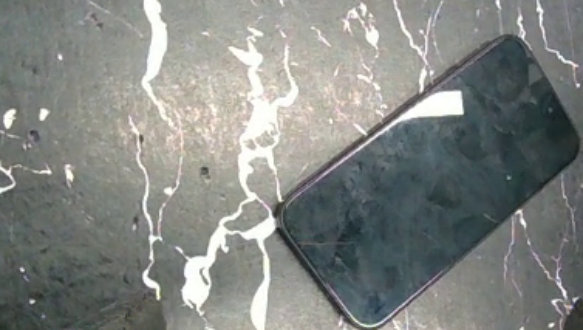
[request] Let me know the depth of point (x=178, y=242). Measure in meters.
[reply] 0.274 meters
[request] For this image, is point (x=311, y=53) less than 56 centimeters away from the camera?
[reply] yes
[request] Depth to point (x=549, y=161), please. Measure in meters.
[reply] 0.311 meters
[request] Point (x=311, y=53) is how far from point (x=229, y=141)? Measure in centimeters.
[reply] 5.3 centimeters
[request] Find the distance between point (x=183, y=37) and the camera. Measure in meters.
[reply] 0.281 meters
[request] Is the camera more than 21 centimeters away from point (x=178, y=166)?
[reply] yes
